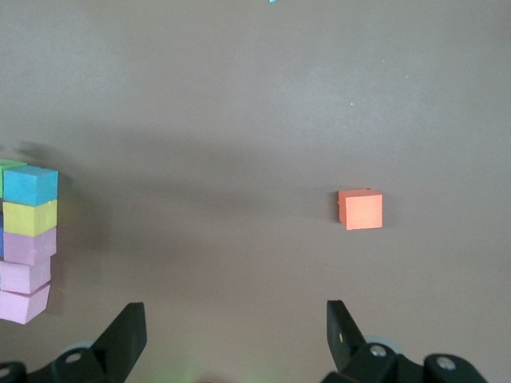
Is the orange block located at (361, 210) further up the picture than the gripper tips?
Yes.
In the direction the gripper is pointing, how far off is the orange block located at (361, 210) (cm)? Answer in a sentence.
The forward distance from the fingertips along the gripper's axis to the orange block located at (361, 210) is 35.8 cm.
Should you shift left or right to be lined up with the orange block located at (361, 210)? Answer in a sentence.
With respect to the fingers, the orange block located at (361, 210) is located on the right.
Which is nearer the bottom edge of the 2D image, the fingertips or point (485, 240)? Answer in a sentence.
The fingertips are closer to the bottom edge than point (485, 240).
